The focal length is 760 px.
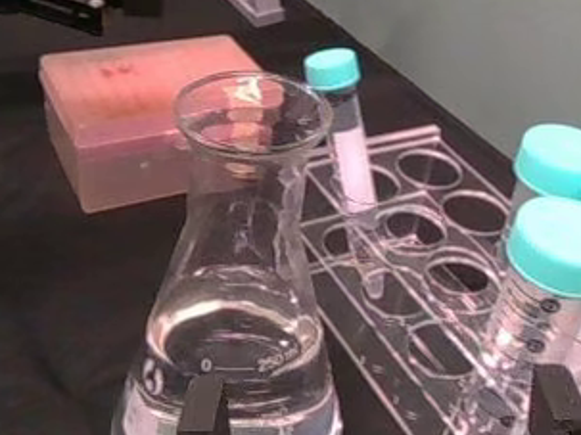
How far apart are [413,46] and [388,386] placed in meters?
0.891

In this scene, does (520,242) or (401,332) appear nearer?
(520,242)

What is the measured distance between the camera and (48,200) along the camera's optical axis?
0.411 m

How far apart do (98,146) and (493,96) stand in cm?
74.4

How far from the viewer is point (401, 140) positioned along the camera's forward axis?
1.177 ft

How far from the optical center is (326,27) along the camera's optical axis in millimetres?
623

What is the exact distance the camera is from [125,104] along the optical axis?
15.58 inches

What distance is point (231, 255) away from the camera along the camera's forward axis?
8.99 inches

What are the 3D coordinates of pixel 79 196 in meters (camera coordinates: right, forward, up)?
(-0.108, 0.400, 0.012)

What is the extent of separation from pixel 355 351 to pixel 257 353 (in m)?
0.108

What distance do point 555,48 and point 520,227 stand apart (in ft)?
2.413

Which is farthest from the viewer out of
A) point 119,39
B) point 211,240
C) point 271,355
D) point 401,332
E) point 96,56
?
point 119,39

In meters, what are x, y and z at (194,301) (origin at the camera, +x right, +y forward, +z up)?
(-0.029, 0.240, -0.025)

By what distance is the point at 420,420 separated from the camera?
31.7 cm

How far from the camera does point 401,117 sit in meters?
0.520

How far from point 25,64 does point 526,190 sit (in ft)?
1.226

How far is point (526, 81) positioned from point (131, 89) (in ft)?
2.211

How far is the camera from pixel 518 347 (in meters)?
0.249

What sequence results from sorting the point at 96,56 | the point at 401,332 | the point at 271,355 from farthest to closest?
the point at 96,56, the point at 401,332, the point at 271,355

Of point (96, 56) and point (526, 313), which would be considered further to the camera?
point (96, 56)

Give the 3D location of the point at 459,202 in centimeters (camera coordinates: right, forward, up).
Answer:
(8.6, 38.0, 0.8)

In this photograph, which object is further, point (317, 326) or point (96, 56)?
point (96, 56)

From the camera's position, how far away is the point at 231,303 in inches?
9.40
